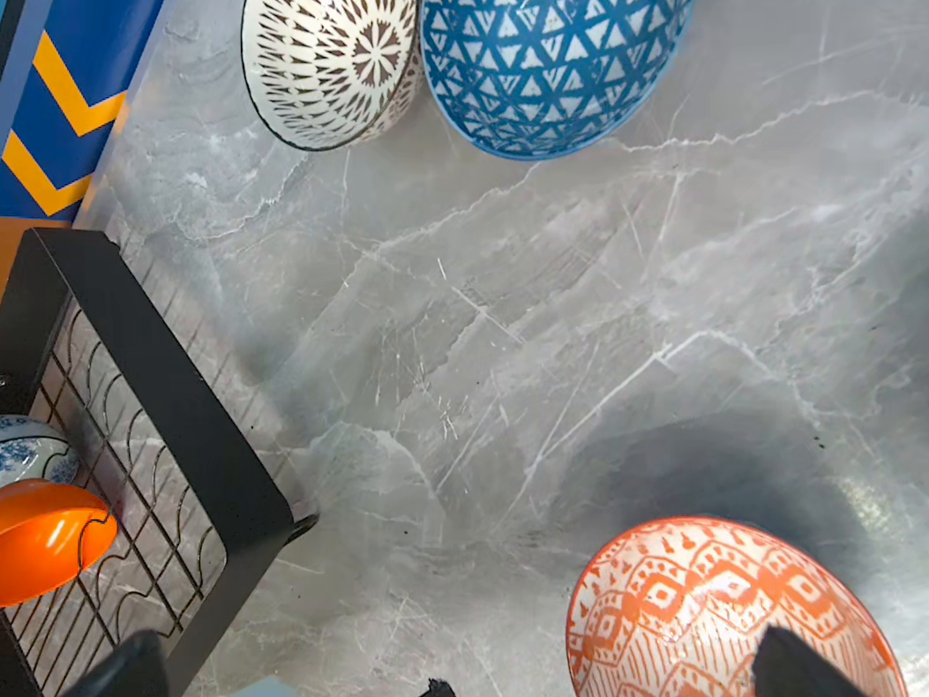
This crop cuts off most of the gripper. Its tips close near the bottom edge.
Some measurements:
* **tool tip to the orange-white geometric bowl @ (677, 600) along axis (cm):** 10.0
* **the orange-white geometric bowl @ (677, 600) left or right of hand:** right
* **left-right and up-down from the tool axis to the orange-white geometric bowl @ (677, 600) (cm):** 8.8 right / 10.9 down
